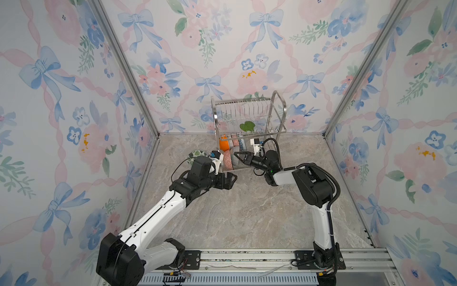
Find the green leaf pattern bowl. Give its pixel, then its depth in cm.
(191, 155), 106.0 cm
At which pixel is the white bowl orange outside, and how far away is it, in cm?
(224, 146), 100.9 cm
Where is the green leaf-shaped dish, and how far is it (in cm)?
(248, 125), 88.2 cm
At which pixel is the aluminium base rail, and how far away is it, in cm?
(364, 261), 76.9 cm
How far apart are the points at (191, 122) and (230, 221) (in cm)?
68.8
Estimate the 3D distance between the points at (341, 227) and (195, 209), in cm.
71.3
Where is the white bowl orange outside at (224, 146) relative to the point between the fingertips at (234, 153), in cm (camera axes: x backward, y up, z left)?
-8.2, 3.7, 5.4
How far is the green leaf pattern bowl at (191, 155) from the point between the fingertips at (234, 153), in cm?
28.6
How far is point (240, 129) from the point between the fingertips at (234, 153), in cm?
13.1
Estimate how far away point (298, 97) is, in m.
1.057
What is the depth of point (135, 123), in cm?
101.8
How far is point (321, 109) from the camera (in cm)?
111.9
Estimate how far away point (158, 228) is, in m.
0.444
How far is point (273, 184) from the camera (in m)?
0.820
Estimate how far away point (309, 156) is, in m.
1.115
